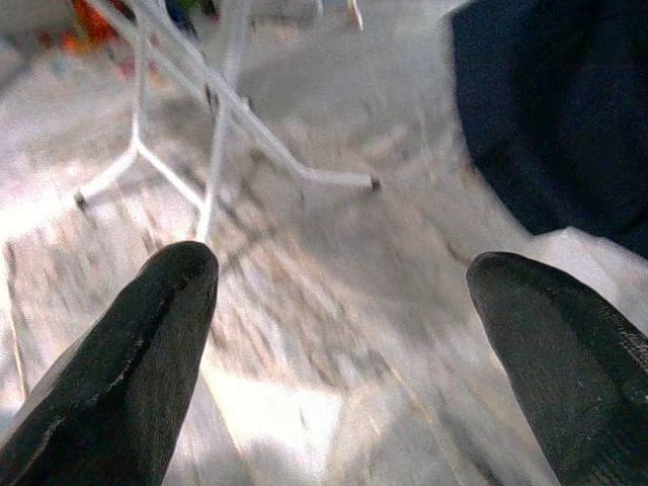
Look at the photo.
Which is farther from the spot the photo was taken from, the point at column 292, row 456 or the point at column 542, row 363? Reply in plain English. The point at column 292, row 456 is deeper.
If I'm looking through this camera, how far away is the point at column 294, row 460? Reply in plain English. Estimated at 704 mm.
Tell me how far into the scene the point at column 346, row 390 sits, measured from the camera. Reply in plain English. The depth is 770 mm.
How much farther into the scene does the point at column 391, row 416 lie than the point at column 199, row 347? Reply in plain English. The point at column 391, row 416 is 653 mm farther back.
